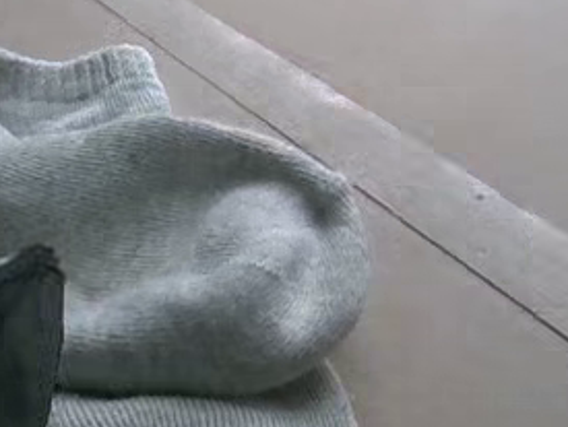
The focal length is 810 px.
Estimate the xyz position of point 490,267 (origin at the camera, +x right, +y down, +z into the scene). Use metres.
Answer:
(0.044, 0.012, 0.176)

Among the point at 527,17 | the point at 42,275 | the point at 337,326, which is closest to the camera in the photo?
the point at 42,275

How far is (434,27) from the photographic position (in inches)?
8.74

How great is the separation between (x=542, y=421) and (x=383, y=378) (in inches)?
1.21

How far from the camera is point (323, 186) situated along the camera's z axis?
0.191 meters

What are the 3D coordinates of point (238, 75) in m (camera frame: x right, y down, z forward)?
(-0.013, -0.038, 0.223)

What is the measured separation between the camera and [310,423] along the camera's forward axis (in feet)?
0.522

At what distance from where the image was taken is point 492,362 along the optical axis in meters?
0.163

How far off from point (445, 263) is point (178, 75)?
0.314ft

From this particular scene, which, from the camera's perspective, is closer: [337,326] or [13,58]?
[337,326]

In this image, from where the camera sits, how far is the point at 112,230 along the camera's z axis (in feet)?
0.637

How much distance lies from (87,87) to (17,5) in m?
0.056

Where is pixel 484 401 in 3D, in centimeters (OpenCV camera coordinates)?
(3.9, 3.6, 15.8)

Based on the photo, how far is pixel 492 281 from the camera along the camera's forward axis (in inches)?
6.83

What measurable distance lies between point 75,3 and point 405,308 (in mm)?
154

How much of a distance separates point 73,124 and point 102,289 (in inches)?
2.26

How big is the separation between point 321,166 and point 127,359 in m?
0.064

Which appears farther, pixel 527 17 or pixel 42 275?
pixel 527 17

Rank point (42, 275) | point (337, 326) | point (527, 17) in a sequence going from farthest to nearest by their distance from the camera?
point (527, 17) > point (337, 326) > point (42, 275)

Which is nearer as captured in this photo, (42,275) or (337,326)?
(42,275)

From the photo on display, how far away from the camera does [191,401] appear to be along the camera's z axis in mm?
166

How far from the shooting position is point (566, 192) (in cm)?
18.4

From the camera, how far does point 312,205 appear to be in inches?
7.51
